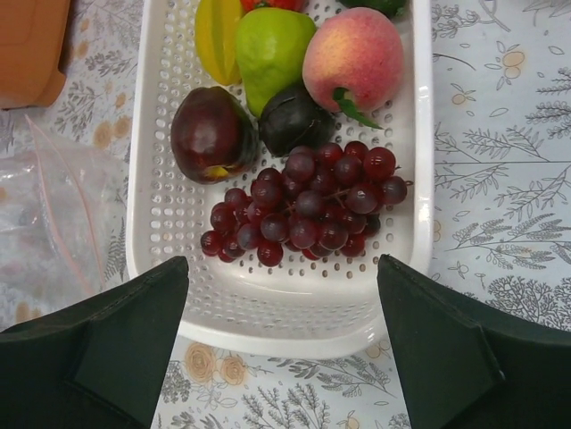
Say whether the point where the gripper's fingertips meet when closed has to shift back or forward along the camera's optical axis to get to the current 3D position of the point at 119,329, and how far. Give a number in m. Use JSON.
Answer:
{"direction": "back", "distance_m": 0.061}

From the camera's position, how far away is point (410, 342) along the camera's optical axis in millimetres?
110

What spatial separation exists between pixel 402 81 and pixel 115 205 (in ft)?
1.19

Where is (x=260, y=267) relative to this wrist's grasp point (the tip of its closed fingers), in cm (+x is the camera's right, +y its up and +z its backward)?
(-2.1, -2.6, -17.3)

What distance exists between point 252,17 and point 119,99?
0.891 ft

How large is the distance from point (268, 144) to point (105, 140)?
0.30 metres

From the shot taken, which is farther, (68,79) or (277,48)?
(68,79)

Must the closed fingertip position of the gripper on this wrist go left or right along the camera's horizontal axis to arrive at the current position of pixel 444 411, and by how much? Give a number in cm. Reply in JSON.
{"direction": "right", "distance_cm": 4.1}

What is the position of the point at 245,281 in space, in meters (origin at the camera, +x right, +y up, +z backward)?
(-0.037, -0.058, -0.327)

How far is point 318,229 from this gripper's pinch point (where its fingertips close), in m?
0.09

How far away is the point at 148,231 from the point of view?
0.30 meters

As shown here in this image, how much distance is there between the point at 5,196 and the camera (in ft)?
1.93

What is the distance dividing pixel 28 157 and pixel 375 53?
584 millimetres

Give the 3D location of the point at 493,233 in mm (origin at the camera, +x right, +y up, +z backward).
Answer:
(144, -11, -240)

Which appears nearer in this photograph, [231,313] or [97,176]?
[231,313]

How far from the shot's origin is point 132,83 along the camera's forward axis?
452 mm

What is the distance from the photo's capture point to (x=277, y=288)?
1.018 ft

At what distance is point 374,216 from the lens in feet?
0.86

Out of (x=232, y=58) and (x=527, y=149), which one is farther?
(x=232, y=58)

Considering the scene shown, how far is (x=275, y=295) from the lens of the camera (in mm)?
306

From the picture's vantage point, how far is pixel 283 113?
26.7cm

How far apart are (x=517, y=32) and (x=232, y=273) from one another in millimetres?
297

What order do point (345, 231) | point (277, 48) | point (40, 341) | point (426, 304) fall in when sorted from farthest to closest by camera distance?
point (277, 48), point (345, 231), point (426, 304), point (40, 341)

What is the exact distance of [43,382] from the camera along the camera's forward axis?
0.201 feet

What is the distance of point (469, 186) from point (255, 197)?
154 millimetres

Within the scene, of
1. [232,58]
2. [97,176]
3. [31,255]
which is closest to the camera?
[232,58]

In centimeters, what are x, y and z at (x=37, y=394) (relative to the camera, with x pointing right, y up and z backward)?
(-4.4, -3.1, -6.1)
